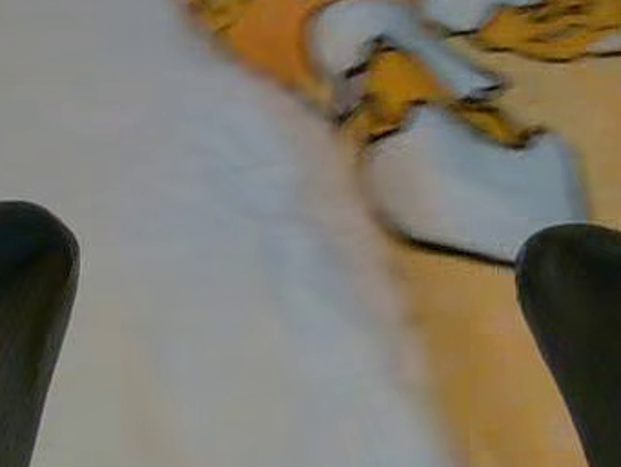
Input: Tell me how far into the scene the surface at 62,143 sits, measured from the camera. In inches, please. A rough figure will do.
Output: 18 in from the camera.
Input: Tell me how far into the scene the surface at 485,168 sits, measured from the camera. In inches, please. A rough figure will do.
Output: 14 in from the camera.
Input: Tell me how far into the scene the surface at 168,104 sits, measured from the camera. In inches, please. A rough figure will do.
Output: 20 in from the camera.
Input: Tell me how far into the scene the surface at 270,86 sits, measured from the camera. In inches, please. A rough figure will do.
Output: 20 in from the camera.
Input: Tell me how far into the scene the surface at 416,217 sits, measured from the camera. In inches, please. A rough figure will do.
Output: 13 in from the camera.
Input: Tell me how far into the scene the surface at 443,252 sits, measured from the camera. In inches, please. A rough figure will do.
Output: 13 in from the camera.
